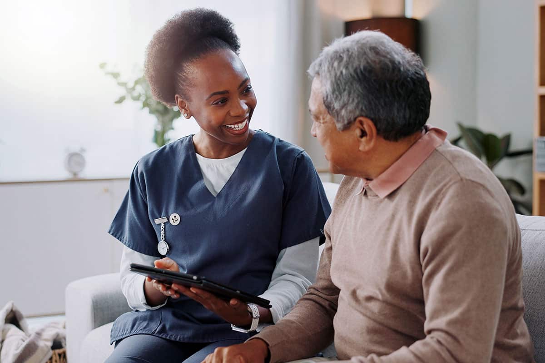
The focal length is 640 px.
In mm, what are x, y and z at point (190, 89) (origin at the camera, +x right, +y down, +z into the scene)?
(-218, -246, 1704)

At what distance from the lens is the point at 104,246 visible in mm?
3699

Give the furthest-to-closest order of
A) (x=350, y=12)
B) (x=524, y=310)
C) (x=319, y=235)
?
(x=350, y=12) → (x=319, y=235) → (x=524, y=310)

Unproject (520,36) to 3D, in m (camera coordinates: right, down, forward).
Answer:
(1.50, -0.88, 3.86)

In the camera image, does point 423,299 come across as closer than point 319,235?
Yes

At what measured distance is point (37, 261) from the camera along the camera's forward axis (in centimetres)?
355

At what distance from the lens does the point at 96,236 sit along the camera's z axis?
3.67 meters

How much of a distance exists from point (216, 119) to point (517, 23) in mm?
2879

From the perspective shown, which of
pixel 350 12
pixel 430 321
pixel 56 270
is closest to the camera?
pixel 430 321

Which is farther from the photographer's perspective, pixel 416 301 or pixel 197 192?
pixel 197 192

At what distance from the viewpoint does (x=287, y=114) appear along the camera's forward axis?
412 cm

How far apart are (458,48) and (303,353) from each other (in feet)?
11.0

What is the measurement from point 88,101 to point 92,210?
71 centimetres

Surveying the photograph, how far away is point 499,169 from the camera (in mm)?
4023

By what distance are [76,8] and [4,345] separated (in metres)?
2.15

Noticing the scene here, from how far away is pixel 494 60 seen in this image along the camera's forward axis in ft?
13.3

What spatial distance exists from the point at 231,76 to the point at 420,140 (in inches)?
24.9

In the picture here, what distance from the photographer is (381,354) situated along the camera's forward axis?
1.21 m

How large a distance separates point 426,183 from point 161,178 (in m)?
0.85

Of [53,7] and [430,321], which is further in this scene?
[53,7]

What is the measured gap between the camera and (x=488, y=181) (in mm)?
1082

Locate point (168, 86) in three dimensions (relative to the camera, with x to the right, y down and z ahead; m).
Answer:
(-0.29, -0.27, 1.79)

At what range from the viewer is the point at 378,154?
3.99 ft
